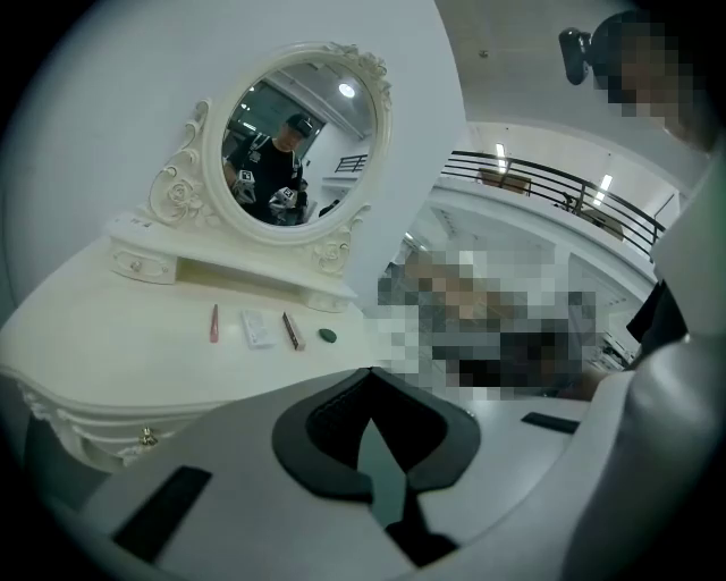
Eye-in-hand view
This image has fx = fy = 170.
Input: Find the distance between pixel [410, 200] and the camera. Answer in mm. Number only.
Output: 766
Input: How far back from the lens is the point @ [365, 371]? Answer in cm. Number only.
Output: 9.9
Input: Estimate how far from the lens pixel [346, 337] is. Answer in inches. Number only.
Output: 20.8
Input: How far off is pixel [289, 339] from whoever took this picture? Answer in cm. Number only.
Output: 37.7
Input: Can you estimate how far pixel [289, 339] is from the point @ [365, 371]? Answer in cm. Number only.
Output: 33.7
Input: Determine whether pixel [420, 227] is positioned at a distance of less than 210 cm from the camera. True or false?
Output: False
